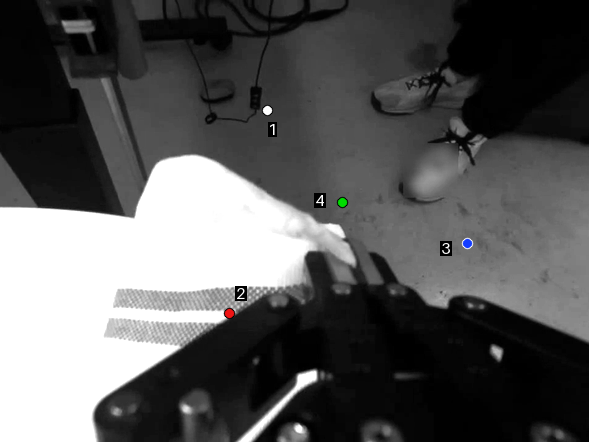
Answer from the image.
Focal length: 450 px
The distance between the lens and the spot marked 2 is 177 mm.
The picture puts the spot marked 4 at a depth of 1179 mm.
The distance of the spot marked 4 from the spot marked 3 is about 320 mm.
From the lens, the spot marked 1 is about 1303 mm away.
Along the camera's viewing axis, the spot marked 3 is 1147 mm out.
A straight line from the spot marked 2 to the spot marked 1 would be 1182 mm long.
